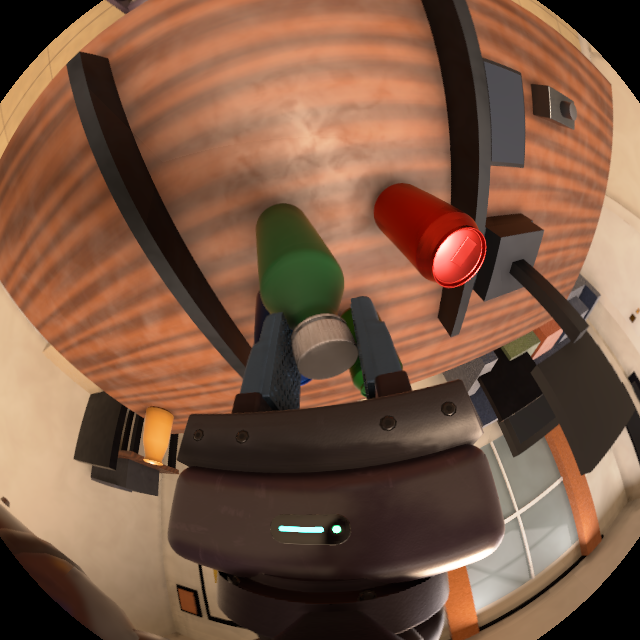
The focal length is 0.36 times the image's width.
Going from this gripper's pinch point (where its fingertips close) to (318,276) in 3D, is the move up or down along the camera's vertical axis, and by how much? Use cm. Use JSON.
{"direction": "up", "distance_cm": 3.0}

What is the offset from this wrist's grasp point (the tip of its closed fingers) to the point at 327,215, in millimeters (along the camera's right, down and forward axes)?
(6, -119, 104)

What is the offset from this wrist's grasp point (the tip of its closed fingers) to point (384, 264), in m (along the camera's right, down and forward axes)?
(0.082, -0.079, 0.160)

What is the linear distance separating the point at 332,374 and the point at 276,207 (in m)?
0.168

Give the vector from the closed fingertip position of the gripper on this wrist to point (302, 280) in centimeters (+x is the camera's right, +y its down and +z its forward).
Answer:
(-1.1, -2.7, -0.8)

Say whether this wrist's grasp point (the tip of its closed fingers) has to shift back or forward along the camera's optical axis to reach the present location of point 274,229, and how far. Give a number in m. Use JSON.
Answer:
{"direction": "forward", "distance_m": 0.032}

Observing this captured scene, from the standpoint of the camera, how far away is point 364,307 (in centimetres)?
10.7

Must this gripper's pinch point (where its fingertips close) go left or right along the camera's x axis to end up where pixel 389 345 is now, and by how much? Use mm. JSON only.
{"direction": "right", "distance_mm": 25}

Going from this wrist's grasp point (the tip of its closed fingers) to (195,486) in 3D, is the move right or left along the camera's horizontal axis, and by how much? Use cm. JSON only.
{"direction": "left", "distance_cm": 3.9}

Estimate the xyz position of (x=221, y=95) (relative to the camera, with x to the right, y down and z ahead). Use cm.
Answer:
(-8.9, -20.2, 12.6)

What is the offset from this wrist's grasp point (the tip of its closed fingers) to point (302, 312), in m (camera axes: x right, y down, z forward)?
(-0.011, -0.010, -0.014)

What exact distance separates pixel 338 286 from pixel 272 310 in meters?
0.042

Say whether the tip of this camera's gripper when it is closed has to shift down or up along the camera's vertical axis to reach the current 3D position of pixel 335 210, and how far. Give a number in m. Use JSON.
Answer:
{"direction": "up", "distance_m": 0.124}

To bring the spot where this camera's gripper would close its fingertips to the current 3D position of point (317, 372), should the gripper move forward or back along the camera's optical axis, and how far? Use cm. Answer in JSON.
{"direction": "back", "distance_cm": 2.1}

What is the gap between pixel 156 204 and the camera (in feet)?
0.565

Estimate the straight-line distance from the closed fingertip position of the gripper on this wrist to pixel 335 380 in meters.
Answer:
0.361

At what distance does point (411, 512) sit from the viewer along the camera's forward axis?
37 millimetres

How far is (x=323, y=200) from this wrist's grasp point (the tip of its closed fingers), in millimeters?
160

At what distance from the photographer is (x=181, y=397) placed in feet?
1.437
